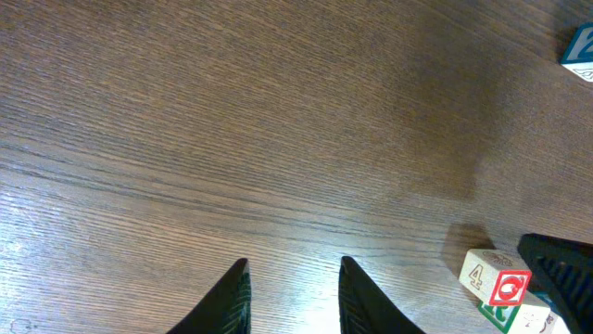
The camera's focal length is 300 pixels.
Gripper vs the pale block at [495, 275] in the camera picture: move up or move down to point straight at it?
down
Tool tip moves 4 centimeters along its heading. Still short of the pale block at [495, 275] afterwards?
yes
Can you see if the pale block at [495, 275] is left of the fingertips?
no
